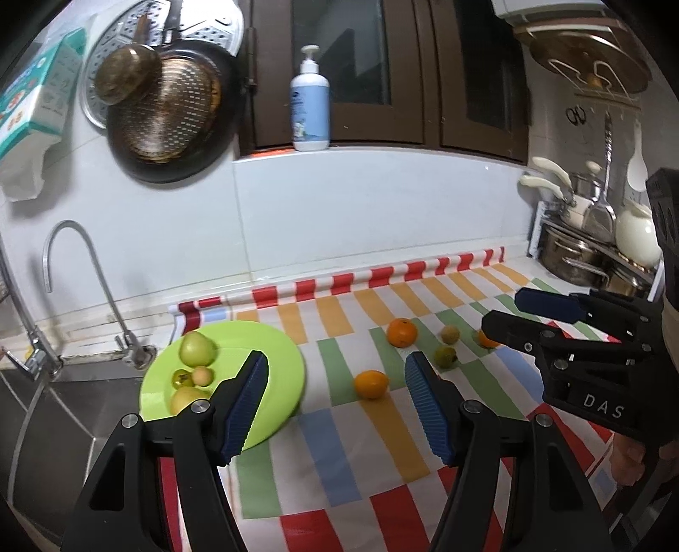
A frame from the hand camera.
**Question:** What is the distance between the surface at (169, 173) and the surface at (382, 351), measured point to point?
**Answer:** 0.393 metres

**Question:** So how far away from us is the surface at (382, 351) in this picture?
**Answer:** 0.340 metres, roughly.

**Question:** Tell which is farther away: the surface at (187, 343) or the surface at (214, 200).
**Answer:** It would be the surface at (214, 200).

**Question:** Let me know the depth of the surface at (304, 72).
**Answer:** Its depth is about 0.307 metres.

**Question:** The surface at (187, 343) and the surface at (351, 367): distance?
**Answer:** roughly 0.214 metres

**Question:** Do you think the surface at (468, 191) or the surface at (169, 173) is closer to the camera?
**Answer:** The surface at (169, 173) is in front.

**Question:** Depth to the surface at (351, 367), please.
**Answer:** 0.317 metres from the camera.

